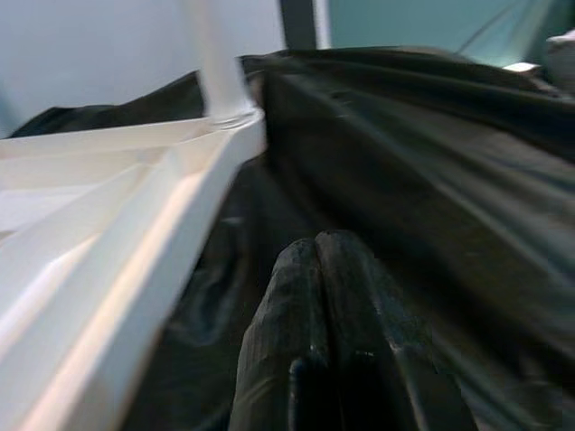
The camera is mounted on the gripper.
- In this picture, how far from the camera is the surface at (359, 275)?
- 0.070 m
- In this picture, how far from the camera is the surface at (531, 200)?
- 0.195 m
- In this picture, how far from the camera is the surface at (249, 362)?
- 0.061 m
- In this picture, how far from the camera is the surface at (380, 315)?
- 0.062 m
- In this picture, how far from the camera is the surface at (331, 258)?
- 0.076 m
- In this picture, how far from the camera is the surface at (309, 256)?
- 0.080 m
